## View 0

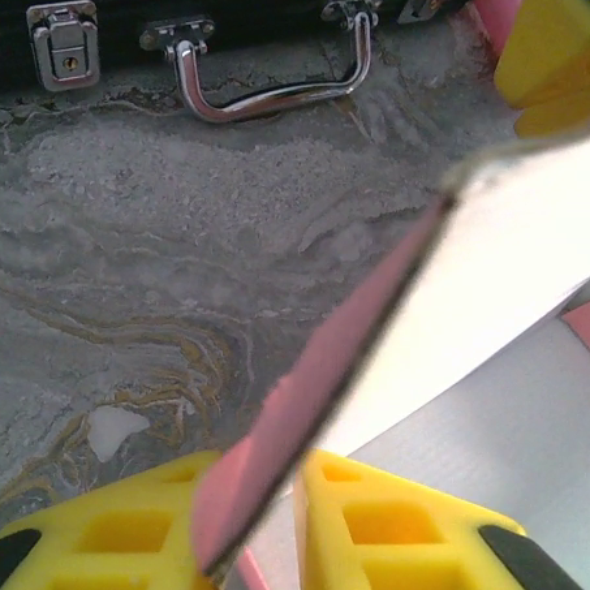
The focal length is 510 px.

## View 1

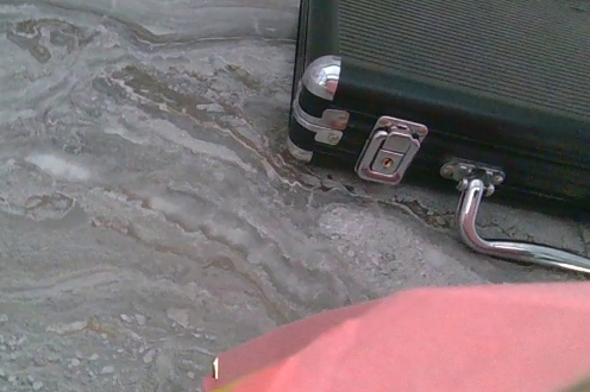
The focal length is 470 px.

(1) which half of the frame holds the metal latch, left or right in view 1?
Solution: right
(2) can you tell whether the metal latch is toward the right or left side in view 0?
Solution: left
